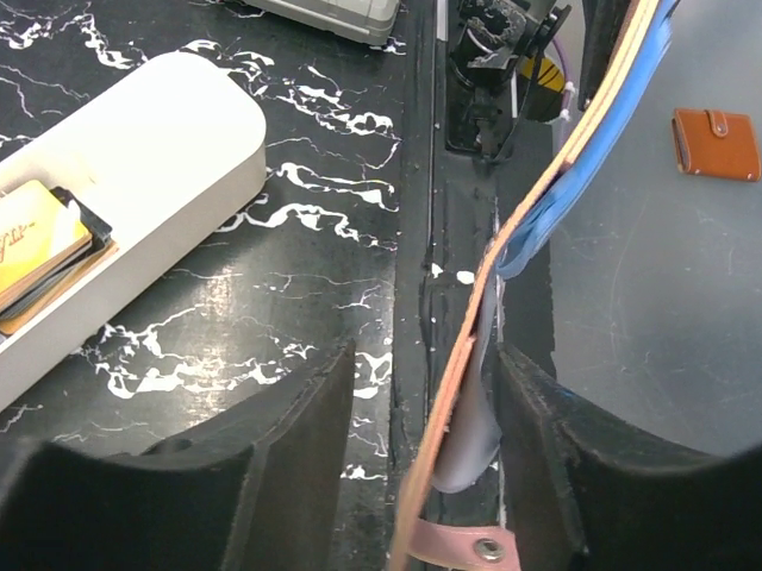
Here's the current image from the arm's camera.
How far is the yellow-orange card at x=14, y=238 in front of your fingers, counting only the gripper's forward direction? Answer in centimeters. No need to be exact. It's 16 centimeters.
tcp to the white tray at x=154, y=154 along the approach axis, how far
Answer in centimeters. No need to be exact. 28 centimeters.
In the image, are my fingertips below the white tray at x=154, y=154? Yes.
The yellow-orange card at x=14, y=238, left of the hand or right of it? Easy: left.
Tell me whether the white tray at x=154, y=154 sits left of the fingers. yes
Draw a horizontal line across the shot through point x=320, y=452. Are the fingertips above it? Yes.
